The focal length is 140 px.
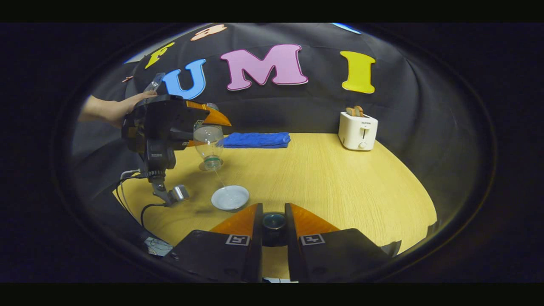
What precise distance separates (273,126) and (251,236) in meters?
0.655

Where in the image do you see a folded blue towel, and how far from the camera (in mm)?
(256, 140), 620 mm

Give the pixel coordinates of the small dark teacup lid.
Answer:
[274,221]

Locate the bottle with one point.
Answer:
(208, 144)

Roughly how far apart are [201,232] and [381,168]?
1.615 ft

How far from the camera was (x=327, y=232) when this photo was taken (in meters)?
0.079

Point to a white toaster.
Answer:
(358, 130)

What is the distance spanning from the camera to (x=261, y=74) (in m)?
0.510

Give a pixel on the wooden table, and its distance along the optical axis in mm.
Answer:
[331, 182], 333 mm

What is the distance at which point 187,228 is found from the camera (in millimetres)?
225

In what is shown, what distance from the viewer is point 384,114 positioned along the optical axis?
0.499 m

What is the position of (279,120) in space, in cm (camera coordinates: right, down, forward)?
(3.3, -20.8, 65.8)

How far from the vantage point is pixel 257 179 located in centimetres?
38.4

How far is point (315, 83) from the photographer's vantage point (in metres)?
0.502

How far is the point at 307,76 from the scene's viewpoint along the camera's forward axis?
19.16 inches

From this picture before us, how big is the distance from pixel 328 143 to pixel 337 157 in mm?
142

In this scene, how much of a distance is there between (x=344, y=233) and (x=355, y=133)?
48.2 centimetres

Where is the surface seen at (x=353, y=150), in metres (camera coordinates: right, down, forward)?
(0.329, -0.029, 0.482)

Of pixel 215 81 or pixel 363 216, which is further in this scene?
pixel 215 81

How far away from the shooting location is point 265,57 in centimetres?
45.0

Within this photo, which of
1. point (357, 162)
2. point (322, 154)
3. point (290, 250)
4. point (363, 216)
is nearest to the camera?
point (290, 250)

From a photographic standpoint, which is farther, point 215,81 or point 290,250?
point 215,81
